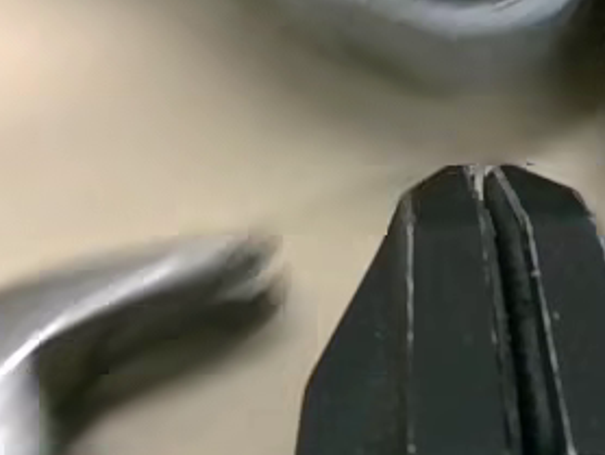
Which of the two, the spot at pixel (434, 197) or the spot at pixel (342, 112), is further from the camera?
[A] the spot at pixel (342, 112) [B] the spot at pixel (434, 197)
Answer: A
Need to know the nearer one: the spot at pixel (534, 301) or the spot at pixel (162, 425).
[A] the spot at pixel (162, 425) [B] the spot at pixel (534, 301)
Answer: B
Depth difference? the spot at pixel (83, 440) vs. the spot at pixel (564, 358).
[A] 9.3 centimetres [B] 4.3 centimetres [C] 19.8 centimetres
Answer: B
